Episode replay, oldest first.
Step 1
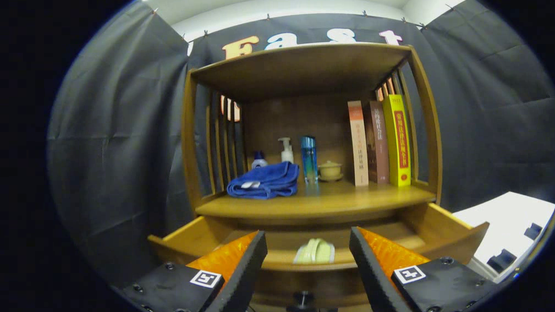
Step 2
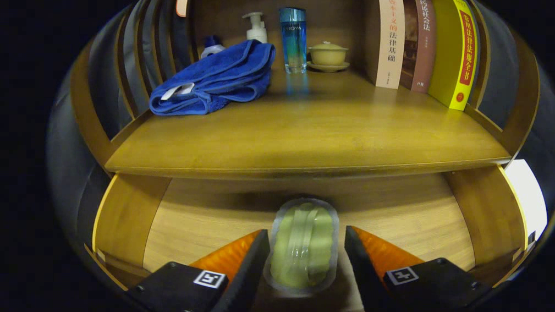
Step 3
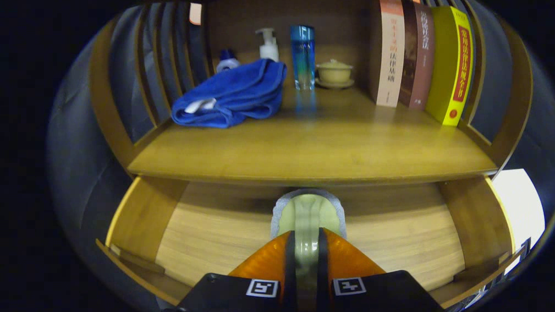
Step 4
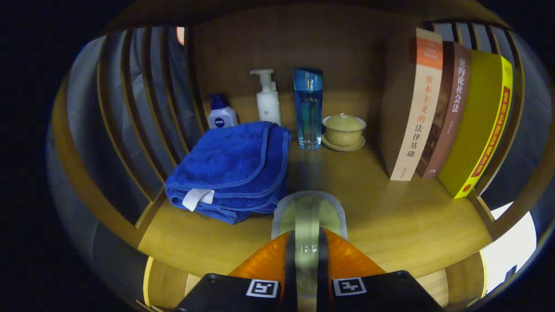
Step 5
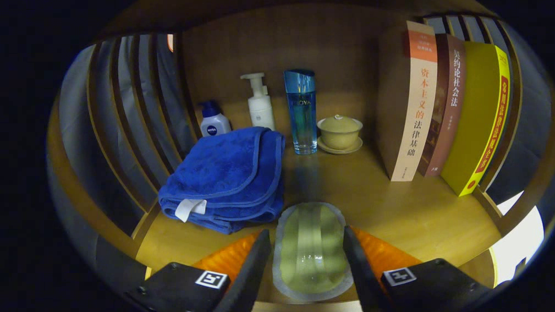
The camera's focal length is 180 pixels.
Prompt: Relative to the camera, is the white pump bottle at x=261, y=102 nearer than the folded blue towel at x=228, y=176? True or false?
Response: false

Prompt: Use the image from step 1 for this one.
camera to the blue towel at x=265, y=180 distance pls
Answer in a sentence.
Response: From where the picture was taken, the blue towel at x=265, y=180 is about 49.1cm away.

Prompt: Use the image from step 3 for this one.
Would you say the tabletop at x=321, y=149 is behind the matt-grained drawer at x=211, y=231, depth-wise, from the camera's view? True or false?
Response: false

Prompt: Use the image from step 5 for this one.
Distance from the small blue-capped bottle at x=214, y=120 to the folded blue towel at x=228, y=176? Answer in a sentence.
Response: The estimated distance from the small blue-capped bottle at x=214, y=120 to the folded blue towel at x=228, y=176 is 20.8cm.

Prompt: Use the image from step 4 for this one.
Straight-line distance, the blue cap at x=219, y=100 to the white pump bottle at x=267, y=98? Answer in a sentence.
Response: The white pump bottle at x=267, y=98 lies at a distance from the blue cap at x=219, y=100 of about 11.3cm.

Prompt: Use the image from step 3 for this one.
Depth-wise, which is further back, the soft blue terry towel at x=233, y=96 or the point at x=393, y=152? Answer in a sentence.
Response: Of the pair the soft blue terry towel at x=233, y=96 and the point at x=393, y=152, the one farther out is the soft blue terry towel at x=233, y=96.

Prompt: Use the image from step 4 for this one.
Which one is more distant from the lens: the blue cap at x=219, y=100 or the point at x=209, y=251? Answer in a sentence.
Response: Measured from the camera, the farther of the blue cap at x=219, y=100 and the point at x=209, y=251 is the blue cap at x=219, y=100.

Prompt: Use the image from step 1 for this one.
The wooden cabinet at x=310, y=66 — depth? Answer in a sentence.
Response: Seen from the camera, the wooden cabinet at x=310, y=66 lies at a depth of 43.7cm.

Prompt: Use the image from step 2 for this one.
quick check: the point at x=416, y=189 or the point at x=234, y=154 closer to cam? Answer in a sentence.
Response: Comparing the point at x=416, y=189 with the point at x=234, y=154, the nearer to the camera is the point at x=234, y=154.

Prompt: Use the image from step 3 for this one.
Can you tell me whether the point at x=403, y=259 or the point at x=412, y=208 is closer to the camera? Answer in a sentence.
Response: The point at x=403, y=259 and the point at x=412, y=208 differ in depth, and the closer of them is the point at x=403, y=259.

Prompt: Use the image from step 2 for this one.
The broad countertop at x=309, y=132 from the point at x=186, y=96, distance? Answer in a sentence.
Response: A straight line from the broad countertop at x=309, y=132 to the point at x=186, y=96 would be 17.7cm long.

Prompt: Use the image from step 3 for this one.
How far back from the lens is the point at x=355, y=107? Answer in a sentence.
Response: Measured from the camera, the point at x=355, y=107 is 28.7cm away.

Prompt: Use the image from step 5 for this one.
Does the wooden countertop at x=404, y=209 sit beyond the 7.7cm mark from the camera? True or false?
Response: true

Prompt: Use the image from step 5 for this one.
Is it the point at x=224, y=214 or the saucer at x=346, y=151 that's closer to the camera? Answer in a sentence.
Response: Looking at the point at x=224, y=214 and the saucer at x=346, y=151, what sits nearer the lens is the point at x=224, y=214.

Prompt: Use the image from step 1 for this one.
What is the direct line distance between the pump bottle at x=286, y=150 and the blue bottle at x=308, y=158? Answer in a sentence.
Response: The distance separating the pump bottle at x=286, y=150 and the blue bottle at x=308, y=158 is roughly 9.8cm.

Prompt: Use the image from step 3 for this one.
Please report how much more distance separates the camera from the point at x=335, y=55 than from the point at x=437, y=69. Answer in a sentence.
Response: Depth-wise, the point at x=335, y=55 exceeds the point at x=437, y=69 by 19.7cm.

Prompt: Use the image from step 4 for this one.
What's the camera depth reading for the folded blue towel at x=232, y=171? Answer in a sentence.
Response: Measured from the camera, the folded blue towel at x=232, y=171 is 23.7cm away.

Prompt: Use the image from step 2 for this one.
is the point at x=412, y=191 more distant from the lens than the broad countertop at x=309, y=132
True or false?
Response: true

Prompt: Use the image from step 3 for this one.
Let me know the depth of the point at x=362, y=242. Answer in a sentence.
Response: The camera is separated from the point at x=362, y=242 by 20.4cm.

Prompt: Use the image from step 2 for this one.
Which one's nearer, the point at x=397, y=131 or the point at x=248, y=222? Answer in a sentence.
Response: Measured from the camera, the closer of the point at x=397, y=131 and the point at x=248, y=222 is the point at x=397, y=131.

